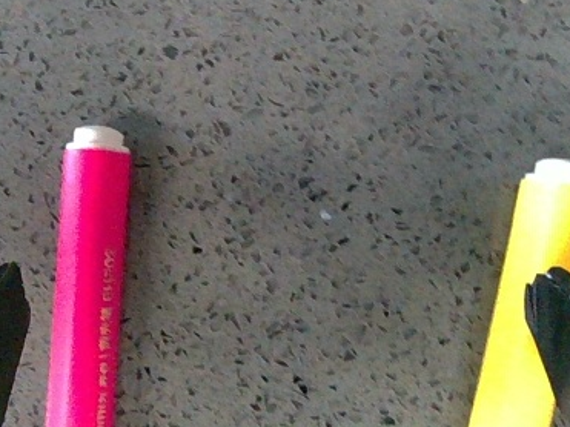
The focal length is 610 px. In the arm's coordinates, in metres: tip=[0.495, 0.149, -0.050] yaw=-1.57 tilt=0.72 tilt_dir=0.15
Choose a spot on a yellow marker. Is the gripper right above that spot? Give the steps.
Yellow marker: at (556, 208)
Spot straight below the gripper: (274, 278)
Error right in the picture ≈ 0.060 m
Error up in the picture ≈ 0.016 m
Picture right, in the arm's axes = (cos(yaw), sin(yaw)) = (cos(-1.57), sin(-1.57)) = (0.001, -1.000)
Picture up, in the arm's axes = (-sin(yaw), cos(yaw)) = (1.000, 0.001)
Move = error right * picture right + error up * picture up = 0.060 * (0.001, -1.000) + 0.016 * (1.000, 0.001) = (0.016, -0.060) m
Goal = tip + move = (0.495, 0.149) + (0.016, -0.060) = (0.511, 0.089) m
Length of the move = sqrt(0.016^2 + (-0.060)^2) = 0.062 m
Lined up (within 0.02 m)? 0.062 >= 0.02, so no
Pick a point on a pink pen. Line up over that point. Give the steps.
Pink pen: at (96, 158)
Spot straight below the gripper: (274, 278)
Error right in the picture ≈ -0.040 m
Error up in the picture ≈ 0.027 m
Picture right, in the arm's axes = (cos(yaw), sin(yaw)) = (cos(-1.57), sin(-1.57)) = (0.001, -1.000)
Picture up, in the arm's axes = (-sin(yaw), cos(yaw)) = (1.000, 0.001)
Move = error right * picture right + error up * picture up = -0.040 * (0.001, -1.000) + 0.027 * (1.000, 0.001) = (0.027, 0.040) m
Goal = tip + move = (0.495, 0.149) + (0.027, 0.040) = (0.522, 0.189) m
Length of the move = sqrt(0.027^2 + 0.040^2) = 0.048 m
Lined up to begin with (within 0.02 m)? 0.048 >= 0.02, so no
